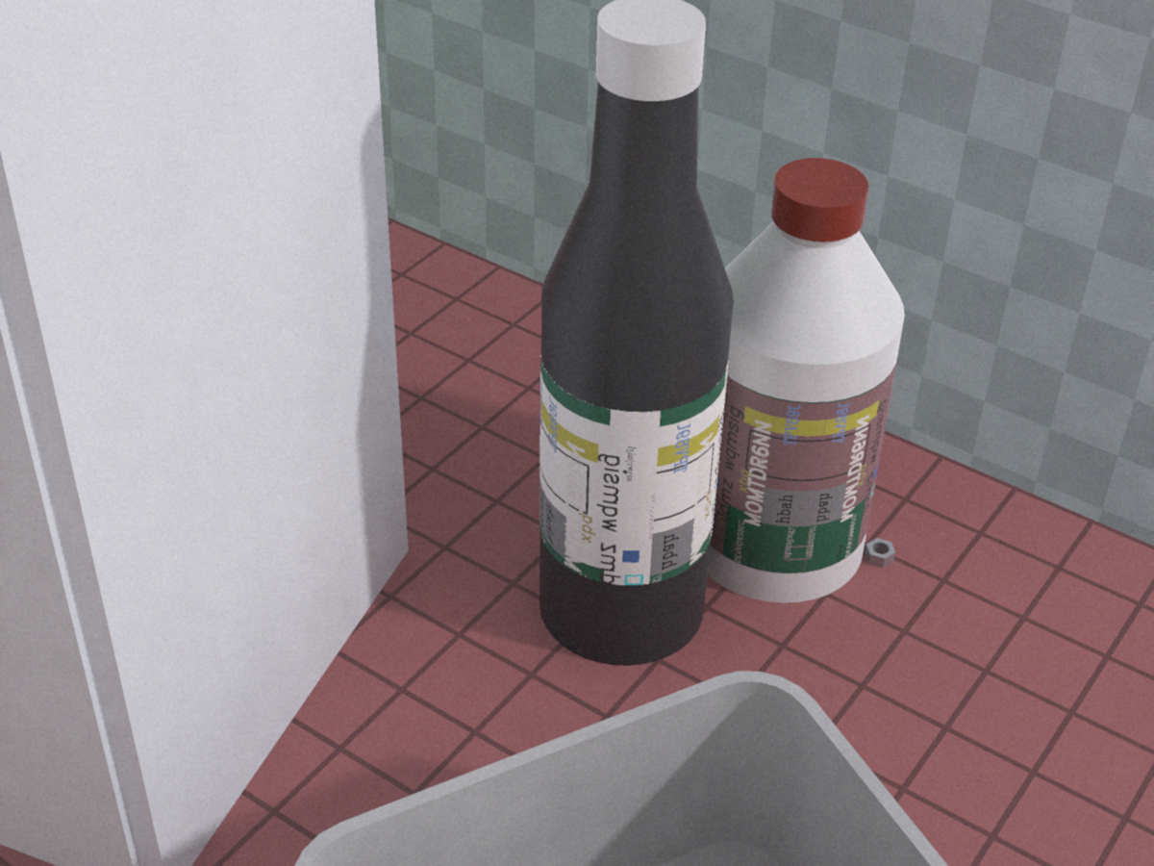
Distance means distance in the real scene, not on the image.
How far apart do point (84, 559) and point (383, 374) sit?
164mm

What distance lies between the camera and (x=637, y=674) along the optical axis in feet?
1.96

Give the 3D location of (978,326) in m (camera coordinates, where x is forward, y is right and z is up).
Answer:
(0.923, 0.217, 0.057)

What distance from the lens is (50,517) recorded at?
42.3 centimetres

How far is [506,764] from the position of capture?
1.534ft

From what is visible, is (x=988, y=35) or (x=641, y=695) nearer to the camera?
(x=641, y=695)

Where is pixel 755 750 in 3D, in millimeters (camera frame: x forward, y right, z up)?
(511, 53, -95)

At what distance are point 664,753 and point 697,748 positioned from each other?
1.2cm

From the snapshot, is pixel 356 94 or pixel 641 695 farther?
pixel 641 695

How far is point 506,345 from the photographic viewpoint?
74.0 cm

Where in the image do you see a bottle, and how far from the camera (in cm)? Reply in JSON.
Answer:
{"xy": [804, 392], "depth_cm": 56.2}

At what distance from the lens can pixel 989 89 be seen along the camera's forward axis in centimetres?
84.4

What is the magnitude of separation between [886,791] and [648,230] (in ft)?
0.56

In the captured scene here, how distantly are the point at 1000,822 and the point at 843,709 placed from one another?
6.5cm

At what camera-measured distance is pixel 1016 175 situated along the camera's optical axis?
0.86 m

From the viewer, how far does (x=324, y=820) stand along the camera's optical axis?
547mm

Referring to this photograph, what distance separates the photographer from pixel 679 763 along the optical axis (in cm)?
50.4
